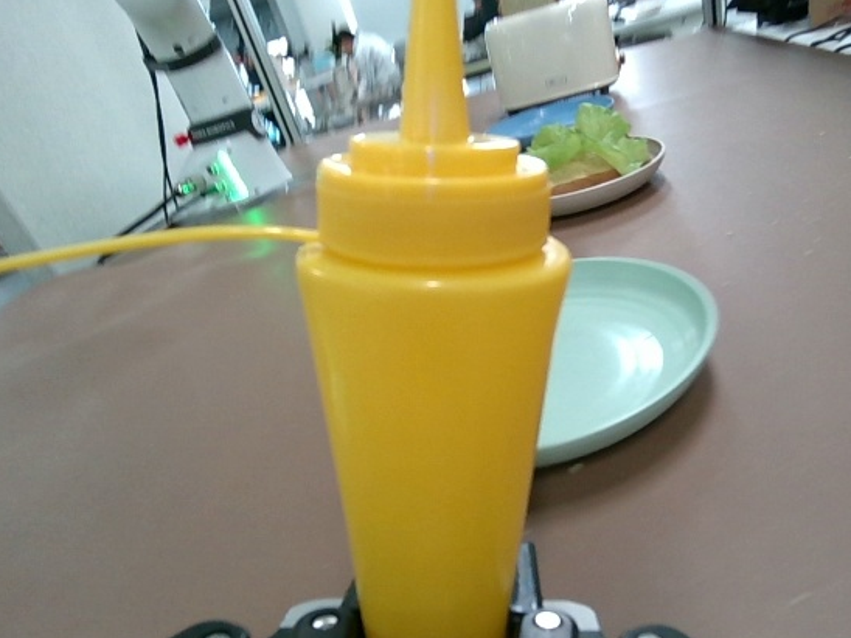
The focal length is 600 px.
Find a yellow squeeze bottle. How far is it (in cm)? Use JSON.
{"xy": [434, 275], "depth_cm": 8.6}
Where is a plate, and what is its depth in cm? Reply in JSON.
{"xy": [637, 326], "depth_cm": 35.1}
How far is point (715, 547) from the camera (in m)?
0.219
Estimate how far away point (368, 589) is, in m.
0.116
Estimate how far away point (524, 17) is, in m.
1.057
